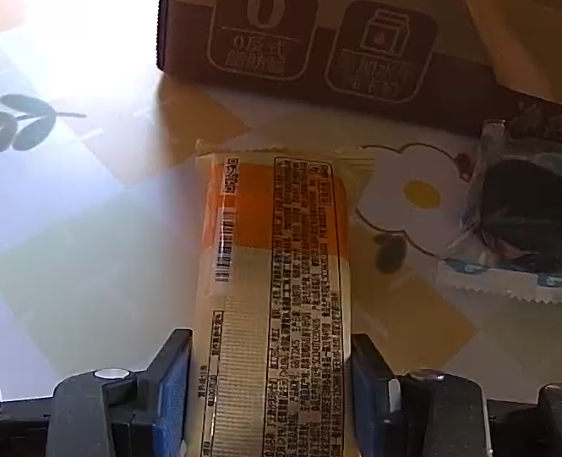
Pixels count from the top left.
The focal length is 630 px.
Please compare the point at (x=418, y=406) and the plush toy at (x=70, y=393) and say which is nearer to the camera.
Plush toy not visible.

Check whether the camera can see an orange snack bar. Return a boolean.
True

Guess how far the point at (x=352, y=109) is from the lens. [cm]
25.1

What is the depth value of the point at (x=430, y=329)? [cm]
19.4

